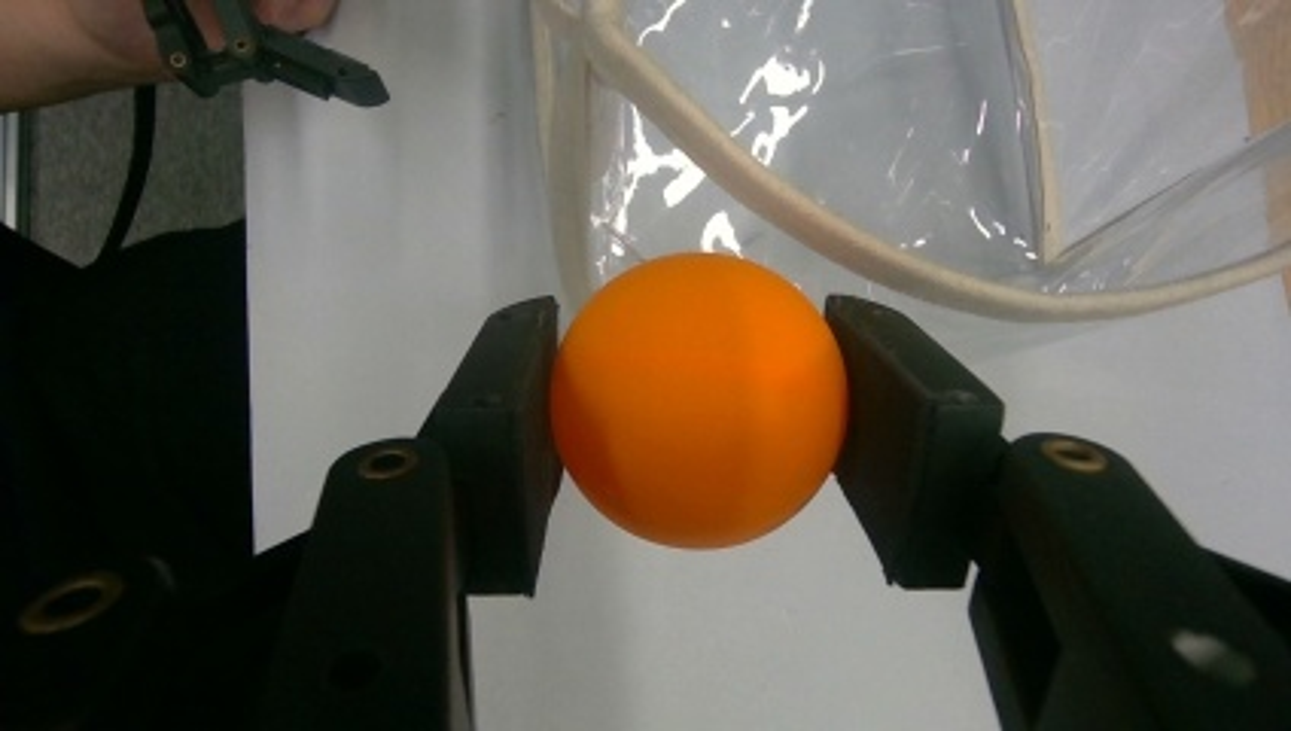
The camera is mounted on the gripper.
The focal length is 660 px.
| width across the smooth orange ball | 1.7 in. |
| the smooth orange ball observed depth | 3.5 in. |
